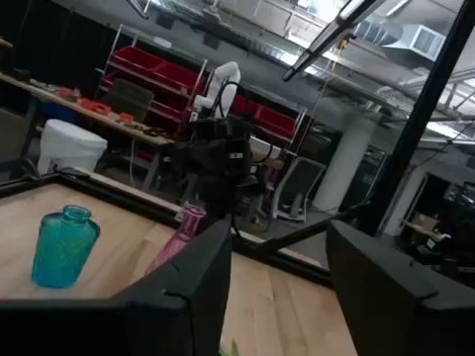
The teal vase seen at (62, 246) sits 0.392 m from the camera.
